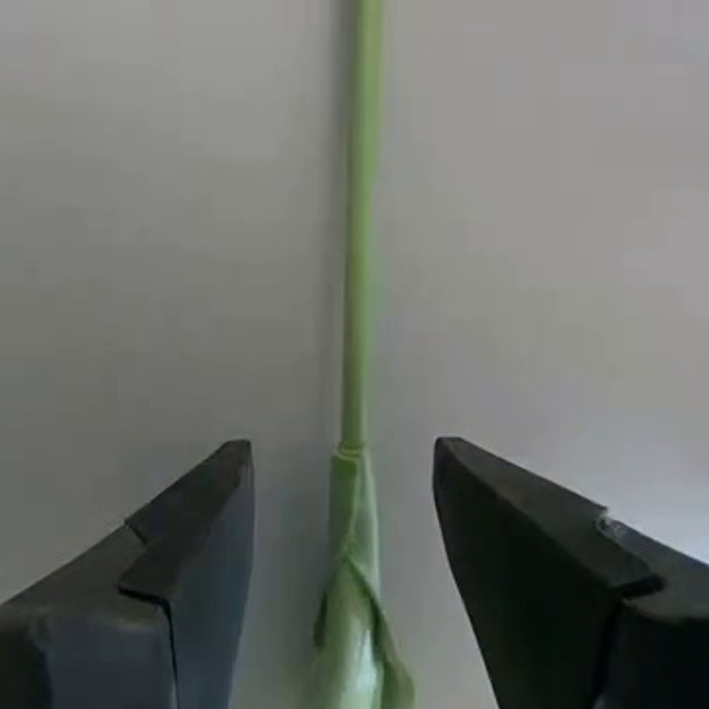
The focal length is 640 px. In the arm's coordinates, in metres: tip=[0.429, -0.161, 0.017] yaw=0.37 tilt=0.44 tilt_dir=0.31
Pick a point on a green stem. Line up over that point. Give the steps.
Green stem: pixel (361, 296)
Where the gripper would land: (296, 430)
Offset right in the picture ≈ 0.013 m
Offset up in the picture ≈ 0.026 m
Picture right, in the arm's axes = (cos(yaw), sin(yaw)) = (cos(0.37), sin(0.37)) = (0.932, 0.362)
Picture up, in the arm's axes = (-sin(yaw), cos(yaw)) = (-0.362, 0.932)
Move = offset right · picture right + offset up · picture up = 0.013 · (0.932, 0.362) + 0.026 · (-0.362, 0.932) = (0.003, 0.029) m
Target = tip + move = (0.429, -0.161) + (0.003, 0.029) = (0.432, -0.132) m
Distance to move = √(0.003² + 0.029²) = 0.029 m
Already lined up (within 0.02 m)? 0.029 ≥ 0.02, so no
